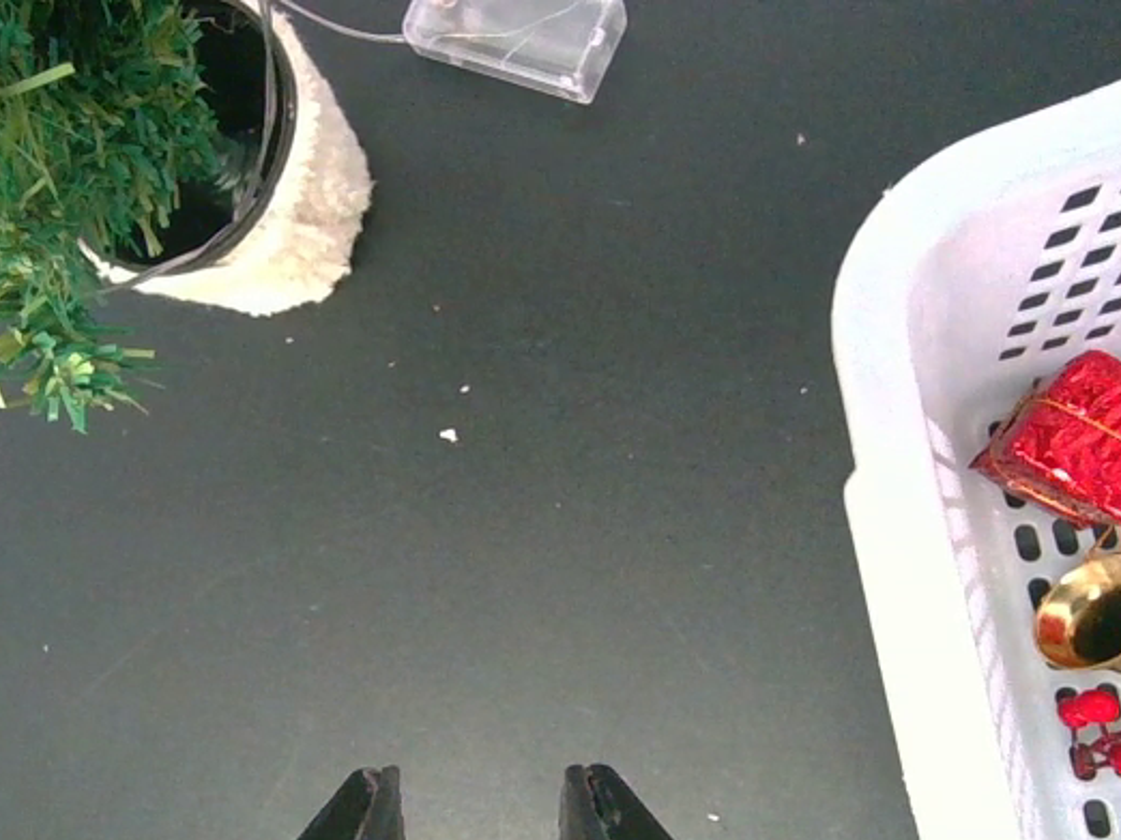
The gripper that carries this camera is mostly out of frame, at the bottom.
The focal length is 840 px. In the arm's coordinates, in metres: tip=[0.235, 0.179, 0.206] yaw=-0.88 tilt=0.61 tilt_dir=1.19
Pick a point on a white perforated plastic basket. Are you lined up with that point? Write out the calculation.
White perforated plastic basket: at (1003, 263)
Going straight down, the gripper lands at: (665, 656)
Offset right in the picture: about 0.085 m
Offset up in the picture: about 0.096 m
Picture right, in the arm's axes = (cos(yaw), sin(yaw)) = (cos(-0.88), sin(-0.88)) = (0.637, -0.771)
Picture up, in the arm's axes = (-sin(yaw), cos(yaw)) = (0.771, 0.637)
Move = offset right * picture right + offset up * picture up = 0.085 * (0.637, -0.771) + 0.096 * (0.771, 0.637) = (0.128, -0.004) m
Target = tip + move = (0.235, 0.179) + (0.128, -0.004) = (0.363, 0.175) m
Length of the move = sqrt(0.128^2 + (-0.004)^2) = 0.128 m
Lined up (within 0.02 m)? 0.128 >= 0.02, so no
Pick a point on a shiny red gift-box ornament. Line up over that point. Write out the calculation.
Shiny red gift-box ornament: at (1074, 450)
Going straight down, the gripper lands at: (665, 656)
Offset right in the picture: about 0.107 m
Offset up in the picture: about 0.058 m
Picture right, in the arm's axes = (cos(yaw), sin(yaw)) = (cos(-0.88), sin(-0.88)) = (0.637, -0.771)
Picture up, in the arm's axes = (-sin(yaw), cos(yaw)) = (0.771, 0.637)
Move = offset right * picture right + offset up * picture up = 0.107 * (0.637, -0.771) + 0.058 * (0.771, 0.637) = (0.113, -0.046) m
Target = tip + move = (0.235, 0.179) + (0.113, -0.046) = (0.348, 0.133) m
Length of the move = sqrt(0.113^2 + (-0.046)^2) = 0.122 m
Lined up before moving (within 0.02 m)? 0.122 >= 0.02, so no
